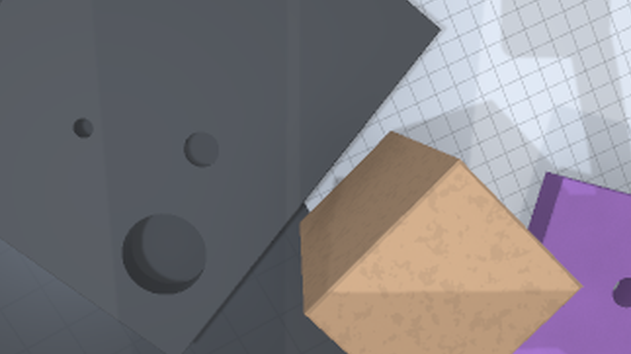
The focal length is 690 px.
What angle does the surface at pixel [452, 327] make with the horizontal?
0 deg

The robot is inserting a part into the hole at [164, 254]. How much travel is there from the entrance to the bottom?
0.6 inches

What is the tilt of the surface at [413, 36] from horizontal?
0 deg

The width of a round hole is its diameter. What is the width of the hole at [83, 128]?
0.3 inches

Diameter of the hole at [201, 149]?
0.5 inches

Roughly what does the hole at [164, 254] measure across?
1.2 inches

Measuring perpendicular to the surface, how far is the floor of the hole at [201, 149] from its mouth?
0.2 inches

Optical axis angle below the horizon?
83 deg

